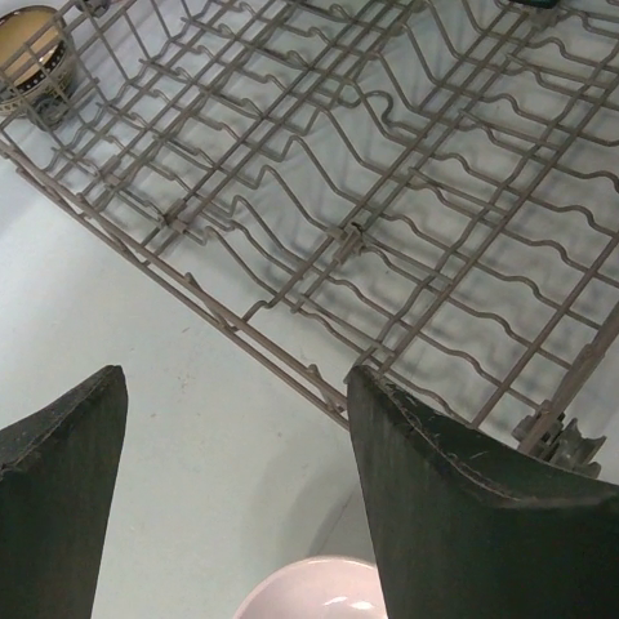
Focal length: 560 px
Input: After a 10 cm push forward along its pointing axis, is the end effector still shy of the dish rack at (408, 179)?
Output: Yes.
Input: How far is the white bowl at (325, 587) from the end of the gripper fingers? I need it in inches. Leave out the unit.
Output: 7.0
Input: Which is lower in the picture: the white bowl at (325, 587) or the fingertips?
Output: The white bowl at (325, 587).
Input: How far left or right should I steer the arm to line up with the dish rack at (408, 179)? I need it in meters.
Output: right 0.118
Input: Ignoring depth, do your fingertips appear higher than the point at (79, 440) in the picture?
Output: Yes.
